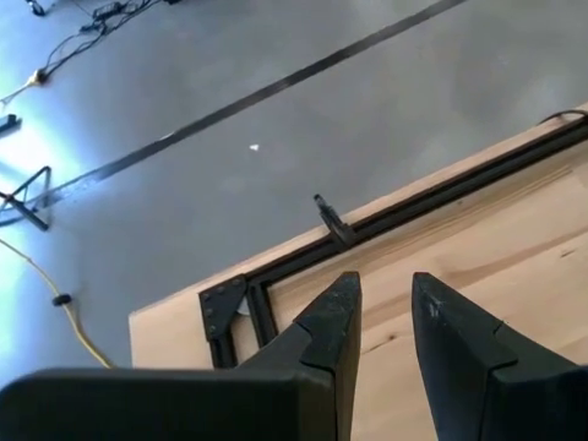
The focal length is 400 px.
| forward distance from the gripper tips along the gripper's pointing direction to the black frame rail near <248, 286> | 12.2in. |
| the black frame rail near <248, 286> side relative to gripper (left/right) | Left. |
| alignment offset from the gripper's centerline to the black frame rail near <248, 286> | 5.2in left / 6.7in down. |
